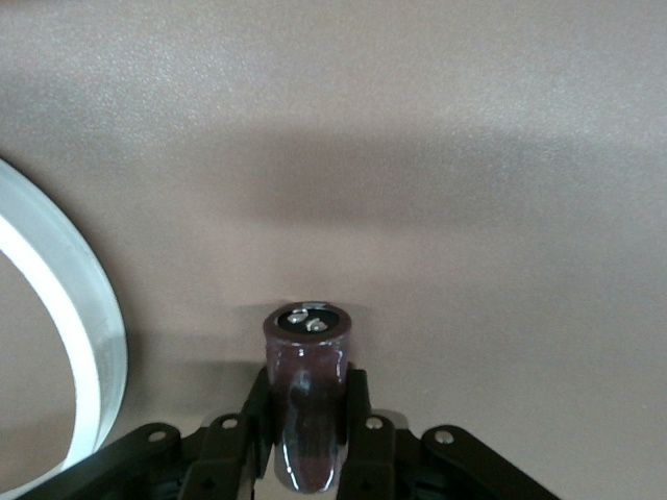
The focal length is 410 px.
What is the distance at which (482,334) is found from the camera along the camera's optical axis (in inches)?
6.36

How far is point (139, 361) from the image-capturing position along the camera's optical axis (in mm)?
152

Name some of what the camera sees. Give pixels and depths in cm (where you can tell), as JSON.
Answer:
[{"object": "curved white band", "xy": [74, 324]}, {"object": "dark maroon cylindrical electrolytic capacitor", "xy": [305, 402], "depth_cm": 13.3}]

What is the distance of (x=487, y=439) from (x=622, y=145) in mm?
131

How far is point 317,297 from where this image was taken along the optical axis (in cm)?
15.1

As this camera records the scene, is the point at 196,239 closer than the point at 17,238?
No

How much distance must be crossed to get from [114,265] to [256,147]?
6.5cm

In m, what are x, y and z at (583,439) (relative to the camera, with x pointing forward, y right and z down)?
(0.182, 0.112, 0.084)

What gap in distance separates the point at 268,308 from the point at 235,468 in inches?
2.58

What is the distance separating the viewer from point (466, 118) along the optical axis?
0.446 feet

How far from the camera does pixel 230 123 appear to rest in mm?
130

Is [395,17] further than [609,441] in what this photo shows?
No

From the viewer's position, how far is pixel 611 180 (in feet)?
0.481

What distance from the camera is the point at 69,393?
154 mm

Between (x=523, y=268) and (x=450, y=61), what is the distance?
8.0 centimetres

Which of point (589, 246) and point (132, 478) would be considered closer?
point (132, 478)

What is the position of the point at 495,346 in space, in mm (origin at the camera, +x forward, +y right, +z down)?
(164, 65, 37)

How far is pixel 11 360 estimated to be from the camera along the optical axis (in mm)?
149
